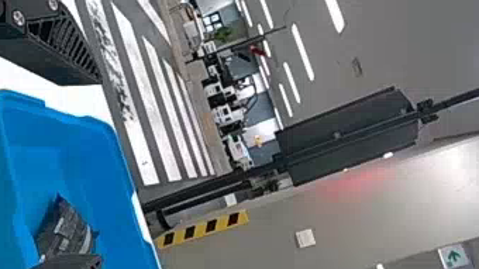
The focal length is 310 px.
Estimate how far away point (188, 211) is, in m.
3.824
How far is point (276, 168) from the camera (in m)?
1.662
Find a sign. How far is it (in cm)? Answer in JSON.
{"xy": [454, 255], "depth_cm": 299.3}
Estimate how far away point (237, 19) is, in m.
9.061
